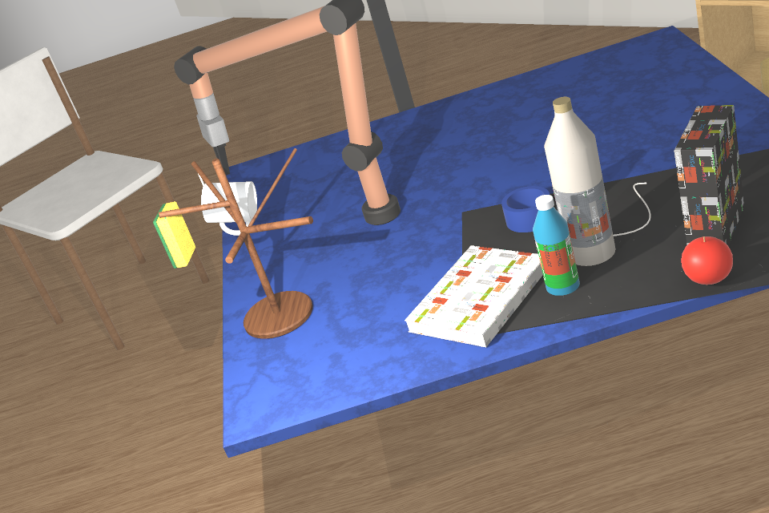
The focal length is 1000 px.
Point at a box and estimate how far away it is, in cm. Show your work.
Location: (710, 174)
Endpoints: (701, 106), (714, 236)
Apparent span = √((714 − 701)² + (236 − 106)²) = 131 px
True span ≈ 22.9 cm
Depth = focal length × true span ÷ apparent span = 1000 × 22.9 ÷ 131 = 174.8 cm
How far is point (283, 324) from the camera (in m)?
1.910
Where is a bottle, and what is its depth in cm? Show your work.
Location: (579, 185)
Endpoints: (553, 185), (602, 176)
Apparent span = √((602 − 553)² + (185 − 176)²) = 50 px
True span ≈ 8.5 cm
Depth = focal length × true span ÷ apparent span = 1000 × 8.5 ÷ 50 = 170.0 cm
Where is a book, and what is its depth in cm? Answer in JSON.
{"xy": [477, 296], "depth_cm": 178.7}
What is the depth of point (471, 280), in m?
1.834
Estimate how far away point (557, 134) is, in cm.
170.3
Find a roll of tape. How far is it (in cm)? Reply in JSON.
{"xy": [521, 208], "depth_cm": 203.4}
